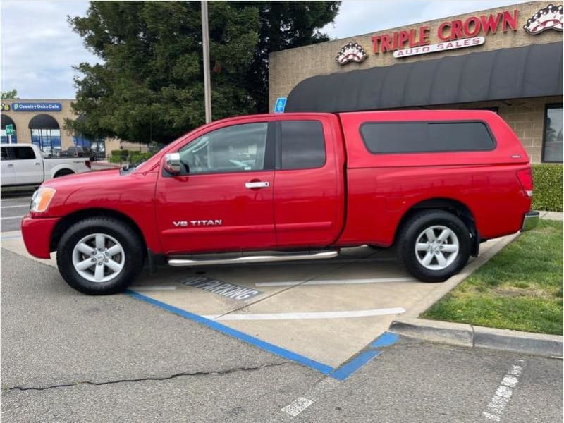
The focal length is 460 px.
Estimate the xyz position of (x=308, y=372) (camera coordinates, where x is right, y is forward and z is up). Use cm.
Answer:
(20, 339, -120)

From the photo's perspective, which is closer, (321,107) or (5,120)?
(321,107)

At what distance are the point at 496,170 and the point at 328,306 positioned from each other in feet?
8.36

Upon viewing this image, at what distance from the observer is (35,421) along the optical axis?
282cm

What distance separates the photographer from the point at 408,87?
13.1 m

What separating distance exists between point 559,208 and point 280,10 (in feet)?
44.1

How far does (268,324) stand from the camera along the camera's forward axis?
4.29 metres

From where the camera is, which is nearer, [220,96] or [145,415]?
[145,415]

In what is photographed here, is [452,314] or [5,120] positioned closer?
[452,314]

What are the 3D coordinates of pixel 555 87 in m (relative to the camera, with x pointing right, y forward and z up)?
(6.20, 10.33, 2.80)

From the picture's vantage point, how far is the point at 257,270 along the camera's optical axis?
610 centimetres

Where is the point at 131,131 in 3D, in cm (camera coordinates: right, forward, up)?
(-572, 1733, 304)

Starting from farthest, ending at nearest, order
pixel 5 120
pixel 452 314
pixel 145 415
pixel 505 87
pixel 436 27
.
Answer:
pixel 5 120, pixel 436 27, pixel 505 87, pixel 452 314, pixel 145 415

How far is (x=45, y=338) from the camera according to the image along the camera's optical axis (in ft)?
13.3

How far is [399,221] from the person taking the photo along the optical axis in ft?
17.4

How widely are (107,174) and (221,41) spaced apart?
1304 cm

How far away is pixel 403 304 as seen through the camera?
475 cm

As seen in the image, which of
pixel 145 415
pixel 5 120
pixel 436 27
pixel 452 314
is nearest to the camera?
pixel 145 415

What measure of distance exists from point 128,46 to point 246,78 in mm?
4848

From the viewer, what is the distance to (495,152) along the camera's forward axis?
5.38 metres

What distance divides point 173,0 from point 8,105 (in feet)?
121

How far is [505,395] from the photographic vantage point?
307cm

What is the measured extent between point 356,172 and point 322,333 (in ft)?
6.32
